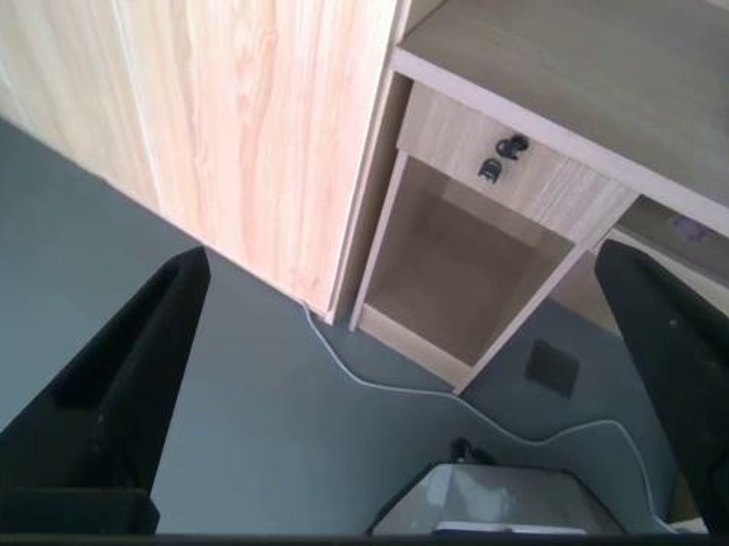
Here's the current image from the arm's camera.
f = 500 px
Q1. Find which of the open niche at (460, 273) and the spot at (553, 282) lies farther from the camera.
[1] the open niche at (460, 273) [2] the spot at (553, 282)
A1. [1] the open niche at (460, 273)

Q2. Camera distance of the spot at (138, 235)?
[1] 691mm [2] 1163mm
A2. [2] 1163mm

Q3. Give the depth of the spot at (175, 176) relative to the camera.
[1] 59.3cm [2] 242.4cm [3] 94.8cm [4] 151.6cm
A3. [3] 94.8cm

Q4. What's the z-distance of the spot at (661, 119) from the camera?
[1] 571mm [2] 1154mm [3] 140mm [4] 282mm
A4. [1] 571mm

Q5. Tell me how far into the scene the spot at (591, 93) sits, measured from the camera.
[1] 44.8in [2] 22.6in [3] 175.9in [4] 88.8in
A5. [2] 22.6in

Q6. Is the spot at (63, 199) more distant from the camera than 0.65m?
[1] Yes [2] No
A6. [1] Yes

